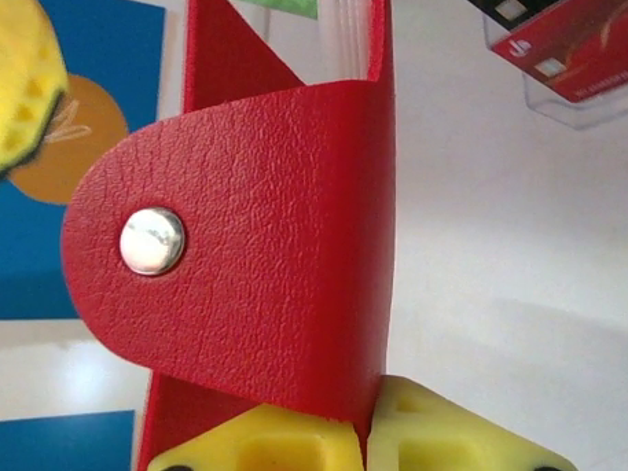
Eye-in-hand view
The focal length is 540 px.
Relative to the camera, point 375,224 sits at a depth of 3 inches.
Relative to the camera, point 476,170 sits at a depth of 12 inches.
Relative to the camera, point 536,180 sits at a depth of 10 inches.
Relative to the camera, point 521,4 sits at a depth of 8 inches.
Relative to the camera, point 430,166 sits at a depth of 14 inches.
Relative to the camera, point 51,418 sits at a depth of 28 inches.
